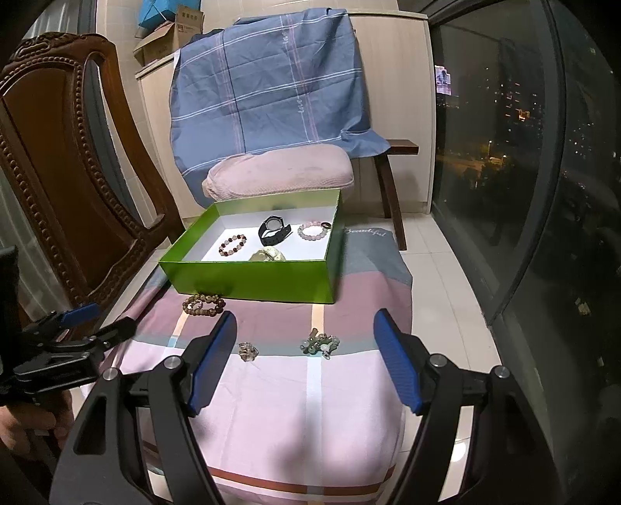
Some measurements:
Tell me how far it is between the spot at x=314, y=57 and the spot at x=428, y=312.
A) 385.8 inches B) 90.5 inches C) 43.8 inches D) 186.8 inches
C
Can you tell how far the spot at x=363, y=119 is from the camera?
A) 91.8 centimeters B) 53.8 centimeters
A
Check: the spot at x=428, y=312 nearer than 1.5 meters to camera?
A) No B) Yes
B
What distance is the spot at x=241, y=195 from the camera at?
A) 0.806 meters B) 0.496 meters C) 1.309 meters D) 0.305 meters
B
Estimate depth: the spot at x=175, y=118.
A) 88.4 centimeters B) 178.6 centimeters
A
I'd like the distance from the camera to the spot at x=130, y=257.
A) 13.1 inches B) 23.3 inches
A
